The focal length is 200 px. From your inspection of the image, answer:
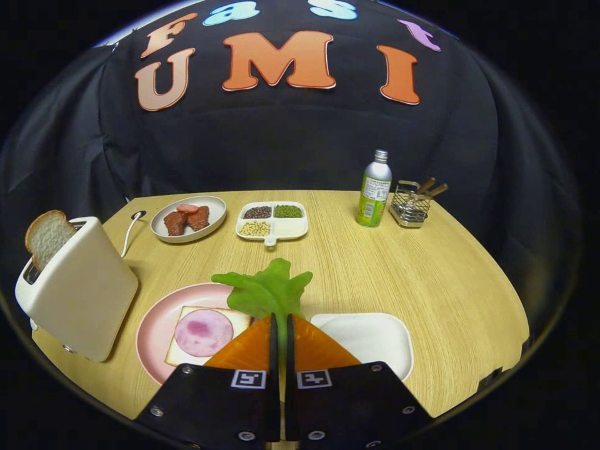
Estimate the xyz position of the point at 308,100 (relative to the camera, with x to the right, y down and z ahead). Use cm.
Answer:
(3.8, -47.2, 55.7)

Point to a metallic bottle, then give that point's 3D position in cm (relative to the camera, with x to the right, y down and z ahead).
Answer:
(375,190), at (16.9, -8.8, 43.1)

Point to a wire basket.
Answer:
(410, 207)

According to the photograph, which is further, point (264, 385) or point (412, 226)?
point (412, 226)

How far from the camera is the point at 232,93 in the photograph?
533 millimetres

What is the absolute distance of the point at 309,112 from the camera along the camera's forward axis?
58.6cm

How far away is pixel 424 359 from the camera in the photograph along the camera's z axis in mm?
180

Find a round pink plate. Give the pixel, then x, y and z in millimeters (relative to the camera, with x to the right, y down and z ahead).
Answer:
(155, 331), at (-192, 164, 188)

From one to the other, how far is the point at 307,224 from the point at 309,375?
40.4cm

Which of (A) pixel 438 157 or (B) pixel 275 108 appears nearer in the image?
(B) pixel 275 108

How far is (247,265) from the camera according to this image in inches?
14.15

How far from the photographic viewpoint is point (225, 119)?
1.971 feet

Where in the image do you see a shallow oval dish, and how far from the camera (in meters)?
(209, 207), 0.539 meters

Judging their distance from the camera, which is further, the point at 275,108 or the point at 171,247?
the point at 275,108

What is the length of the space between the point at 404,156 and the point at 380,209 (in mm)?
392

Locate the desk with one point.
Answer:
[439, 282]

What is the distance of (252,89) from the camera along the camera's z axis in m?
0.528

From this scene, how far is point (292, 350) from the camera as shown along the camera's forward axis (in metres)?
0.088

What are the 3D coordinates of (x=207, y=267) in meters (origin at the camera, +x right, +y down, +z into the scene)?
(-0.170, 0.090, 0.345)

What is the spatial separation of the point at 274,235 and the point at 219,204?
0.731 ft

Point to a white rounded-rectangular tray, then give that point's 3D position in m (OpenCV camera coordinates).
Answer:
[377, 338], at (0.110, 0.173, 0.222)

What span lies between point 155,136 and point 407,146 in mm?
1013

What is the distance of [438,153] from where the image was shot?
0.644m
